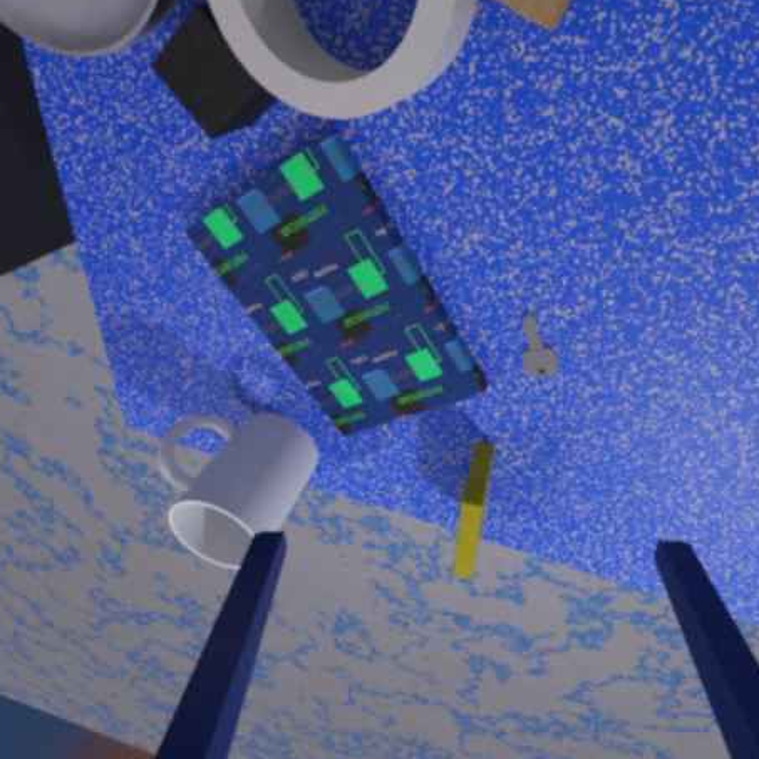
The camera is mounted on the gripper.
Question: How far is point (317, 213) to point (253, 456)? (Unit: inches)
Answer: ~7.2 inches

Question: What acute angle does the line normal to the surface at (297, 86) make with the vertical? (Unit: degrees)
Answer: ~0°

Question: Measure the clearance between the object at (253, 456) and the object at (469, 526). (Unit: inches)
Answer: ~4.9 inches

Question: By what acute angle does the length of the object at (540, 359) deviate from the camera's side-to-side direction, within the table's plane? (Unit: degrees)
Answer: ~69°

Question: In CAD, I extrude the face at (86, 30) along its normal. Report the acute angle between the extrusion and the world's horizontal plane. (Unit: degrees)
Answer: ~25°

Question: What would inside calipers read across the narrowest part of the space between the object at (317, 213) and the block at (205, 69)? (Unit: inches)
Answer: ~1.0 inches

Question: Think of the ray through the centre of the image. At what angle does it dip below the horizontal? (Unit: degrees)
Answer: ~49°

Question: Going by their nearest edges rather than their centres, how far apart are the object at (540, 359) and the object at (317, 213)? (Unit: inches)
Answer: ~1.0 inches

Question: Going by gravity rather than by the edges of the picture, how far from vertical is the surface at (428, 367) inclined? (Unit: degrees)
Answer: ~90°

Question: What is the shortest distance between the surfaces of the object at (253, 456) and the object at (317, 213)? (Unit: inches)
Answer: ~1.5 inches

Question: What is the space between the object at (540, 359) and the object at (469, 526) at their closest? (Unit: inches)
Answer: ~2.6 inches

